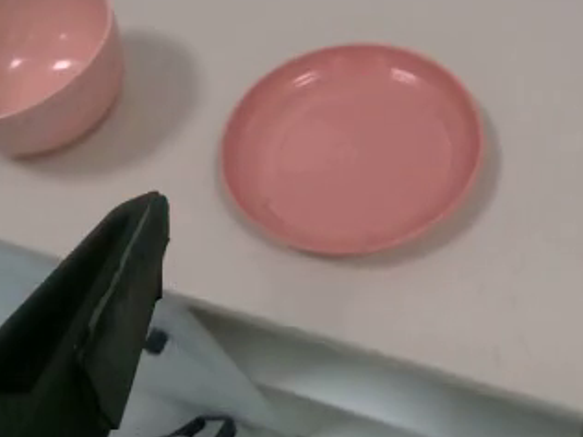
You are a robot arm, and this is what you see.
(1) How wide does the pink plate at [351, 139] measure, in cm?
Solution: The pink plate at [351, 139]: about 18.2 cm.
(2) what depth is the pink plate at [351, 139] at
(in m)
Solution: 0.446 m.
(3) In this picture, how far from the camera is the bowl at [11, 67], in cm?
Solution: About 47.4 cm.
